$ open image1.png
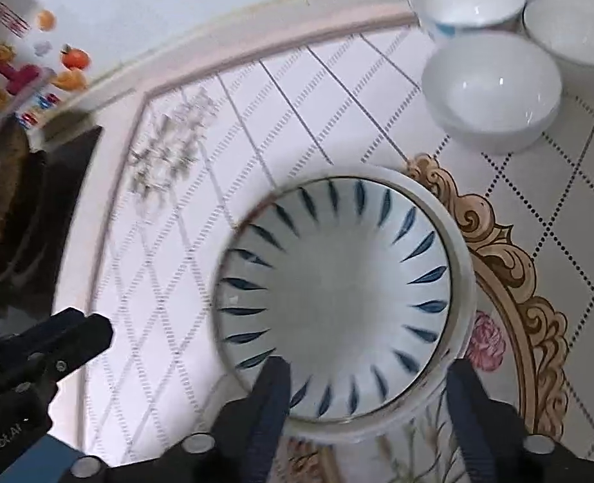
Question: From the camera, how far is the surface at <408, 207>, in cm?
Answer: 27.0 centimetres

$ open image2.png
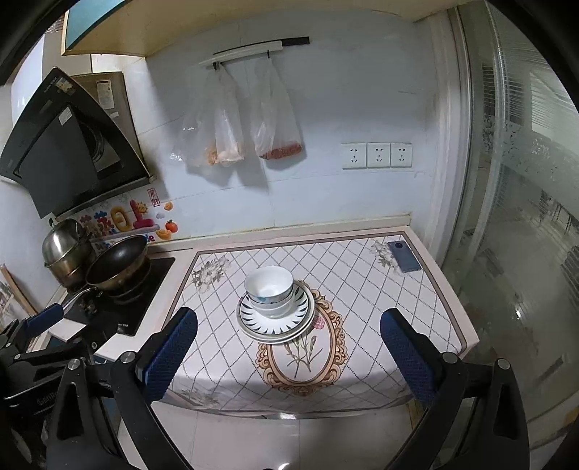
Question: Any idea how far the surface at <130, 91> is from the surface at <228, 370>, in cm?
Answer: 94.7 centimetres

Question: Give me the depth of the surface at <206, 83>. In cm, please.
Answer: 50.6 centimetres

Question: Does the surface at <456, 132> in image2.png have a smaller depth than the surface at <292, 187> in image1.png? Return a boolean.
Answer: false

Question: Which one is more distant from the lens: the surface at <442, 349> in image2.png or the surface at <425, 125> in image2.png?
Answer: the surface at <425, 125> in image2.png

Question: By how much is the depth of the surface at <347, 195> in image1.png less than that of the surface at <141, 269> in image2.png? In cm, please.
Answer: 37.8 centimetres

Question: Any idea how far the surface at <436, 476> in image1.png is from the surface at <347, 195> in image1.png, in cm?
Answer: 22.1 centimetres

